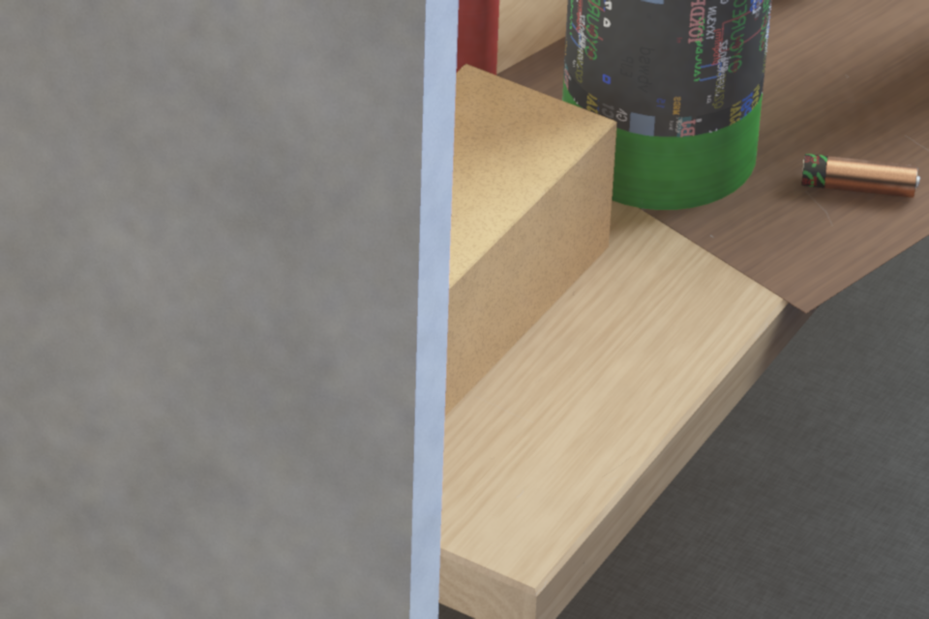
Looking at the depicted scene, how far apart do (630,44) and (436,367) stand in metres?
0.365

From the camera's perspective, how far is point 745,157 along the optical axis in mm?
1684

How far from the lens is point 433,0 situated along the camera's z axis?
1.191 meters

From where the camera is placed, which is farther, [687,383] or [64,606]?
[687,383]

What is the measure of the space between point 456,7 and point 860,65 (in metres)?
0.589

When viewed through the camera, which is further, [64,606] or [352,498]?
[64,606]

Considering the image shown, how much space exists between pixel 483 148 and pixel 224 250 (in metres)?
0.313

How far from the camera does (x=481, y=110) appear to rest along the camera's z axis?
161.6 centimetres

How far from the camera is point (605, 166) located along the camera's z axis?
63.78 inches

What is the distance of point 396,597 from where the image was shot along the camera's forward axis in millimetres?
1352

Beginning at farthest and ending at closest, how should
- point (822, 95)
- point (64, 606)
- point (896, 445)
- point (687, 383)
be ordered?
point (896, 445) → point (822, 95) → point (687, 383) → point (64, 606)

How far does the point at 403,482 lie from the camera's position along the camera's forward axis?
1.316m

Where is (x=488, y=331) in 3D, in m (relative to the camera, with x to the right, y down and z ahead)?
(0.010, 0.009, 1.574)

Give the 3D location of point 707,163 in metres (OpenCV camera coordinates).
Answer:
(0.106, -0.063, 1.667)

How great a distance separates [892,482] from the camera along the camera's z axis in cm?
266.3

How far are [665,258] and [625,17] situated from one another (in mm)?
108

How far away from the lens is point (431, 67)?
1.207 metres
